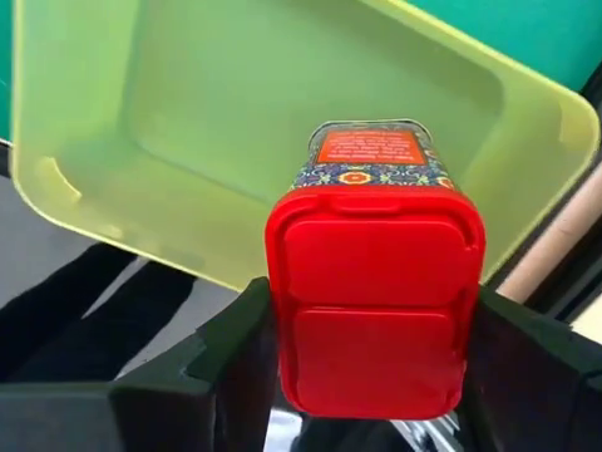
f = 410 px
<question>What's the distance to the red lid located at 374,313 from the camera position?</question>
<answer>8.9 centimetres</answer>
<question>What's the distance to pixel 302,28 from the camera position?</question>
<answer>17.8 centimetres</answer>
<question>What's the distance to pixel 123,406 from the camera position?</question>
<answer>3.7 centimetres</answer>
<question>What's the distance to pixel 162,202 from the camera position?</question>
<answer>20.3 centimetres</answer>
<question>What's the distance to pixel 73,224 from the camera position?</question>
<answer>17.3 centimetres</answer>
<question>What's the distance to pixel 172,168 from the camera position?</question>
<answer>22.3 centimetres</answer>
<question>Distance, pixel 123,406 to the red lid located at 374,313?</question>
<answer>6.1 centimetres</answer>
<question>What's the straight distance from pixel 302,28 over to pixel 172,168?</question>
<answer>9.9 centimetres</answer>
